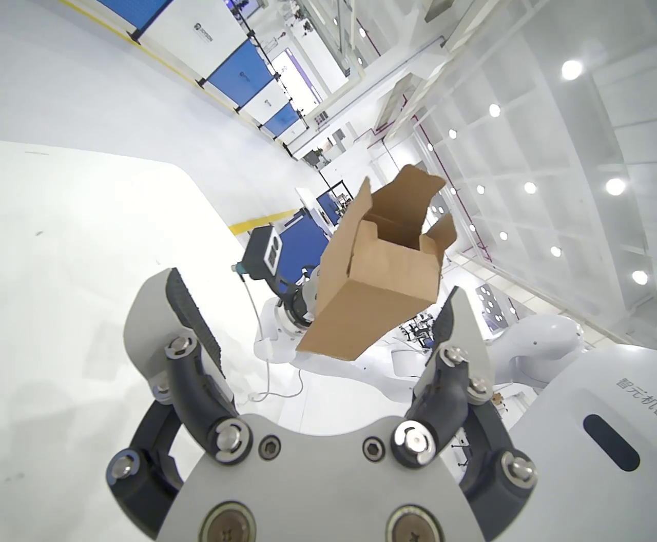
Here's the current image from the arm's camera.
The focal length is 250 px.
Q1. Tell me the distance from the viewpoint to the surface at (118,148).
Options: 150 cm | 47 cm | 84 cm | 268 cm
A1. 150 cm

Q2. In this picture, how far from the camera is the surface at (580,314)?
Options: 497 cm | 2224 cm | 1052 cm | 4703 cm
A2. 497 cm

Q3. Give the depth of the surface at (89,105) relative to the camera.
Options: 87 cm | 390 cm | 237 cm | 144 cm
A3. 144 cm

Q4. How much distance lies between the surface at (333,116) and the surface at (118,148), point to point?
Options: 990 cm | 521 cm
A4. 521 cm

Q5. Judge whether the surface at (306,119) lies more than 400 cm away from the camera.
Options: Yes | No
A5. Yes

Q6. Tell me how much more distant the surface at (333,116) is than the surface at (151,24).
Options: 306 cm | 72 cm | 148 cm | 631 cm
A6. 306 cm

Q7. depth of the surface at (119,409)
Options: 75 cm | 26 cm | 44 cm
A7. 26 cm

